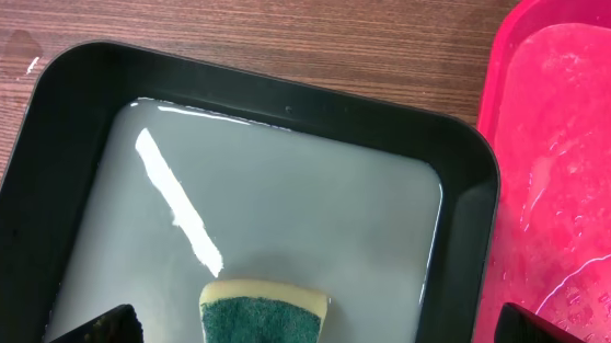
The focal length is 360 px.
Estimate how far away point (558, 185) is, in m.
0.173
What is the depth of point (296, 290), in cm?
15.9
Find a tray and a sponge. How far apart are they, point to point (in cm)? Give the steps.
Tray: pixel (107, 72), depth: about 16.2 cm
Sponge: pixel (264, 316), depth: about 14.0 cm
Gap in the image plane: about 12.9 cm
Depth gap = 16.2 - 14.0 = 2.2 cm
Straight-line distance = sqrt(gap in the image plane^2 + depth gap^2) = sqrt(12.9^2 + 2.2^2) = 13.1 cm
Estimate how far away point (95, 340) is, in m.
0.077
